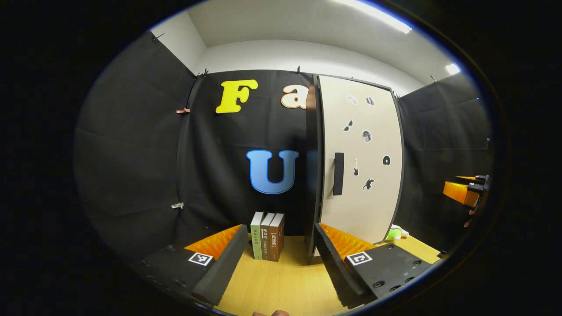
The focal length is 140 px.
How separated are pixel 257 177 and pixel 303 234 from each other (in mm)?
556

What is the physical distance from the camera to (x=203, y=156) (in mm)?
764

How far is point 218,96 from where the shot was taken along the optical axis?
0.805m

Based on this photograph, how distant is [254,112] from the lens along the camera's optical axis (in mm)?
833

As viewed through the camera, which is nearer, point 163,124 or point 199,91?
point 163,124

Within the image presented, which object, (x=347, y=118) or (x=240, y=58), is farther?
(x=240, y=58)

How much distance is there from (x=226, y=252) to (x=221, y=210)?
2.736 feet

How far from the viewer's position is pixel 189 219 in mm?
686

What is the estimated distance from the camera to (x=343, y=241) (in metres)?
0.098

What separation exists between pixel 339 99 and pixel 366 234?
61.3 cm

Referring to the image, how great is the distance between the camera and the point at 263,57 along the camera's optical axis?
86.5cm

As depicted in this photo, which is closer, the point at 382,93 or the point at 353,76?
the point at 382,93

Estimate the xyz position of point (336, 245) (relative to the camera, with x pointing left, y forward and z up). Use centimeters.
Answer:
(-4.8, 9.2, -8.4)

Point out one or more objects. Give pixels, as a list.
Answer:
- table (281, 281)

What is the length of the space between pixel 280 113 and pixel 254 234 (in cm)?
77.6

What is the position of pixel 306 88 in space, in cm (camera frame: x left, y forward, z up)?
(-18.5, 87.5, 57.6)

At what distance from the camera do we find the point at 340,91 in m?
0.428

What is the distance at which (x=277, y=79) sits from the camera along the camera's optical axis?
0.851 metres
